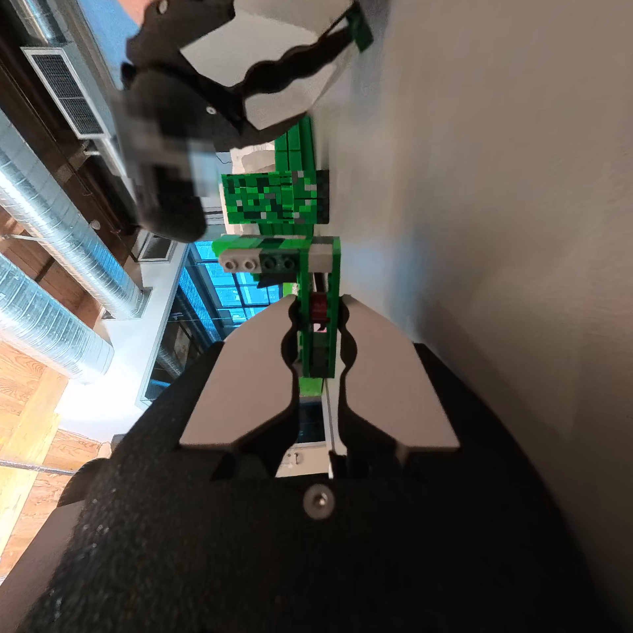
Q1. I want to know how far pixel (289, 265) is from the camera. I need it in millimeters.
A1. About 109 millimeters.

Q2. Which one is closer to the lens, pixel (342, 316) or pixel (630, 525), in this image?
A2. It looks like pixel (630, 525) is nearer.

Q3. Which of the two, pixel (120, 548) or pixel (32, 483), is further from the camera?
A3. Probably pixel (32, 483).

